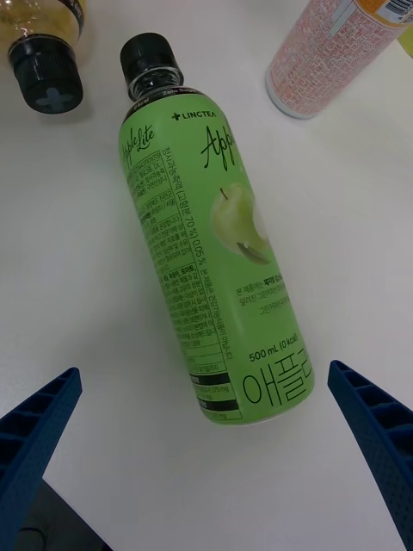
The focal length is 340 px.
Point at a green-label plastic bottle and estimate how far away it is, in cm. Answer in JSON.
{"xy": [201, 266], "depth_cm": 15.6}
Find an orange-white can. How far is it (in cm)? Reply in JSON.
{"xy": [331, 52], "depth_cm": 19.5}
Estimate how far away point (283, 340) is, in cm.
15.9
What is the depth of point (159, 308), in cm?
20.7
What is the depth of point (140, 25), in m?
0.23
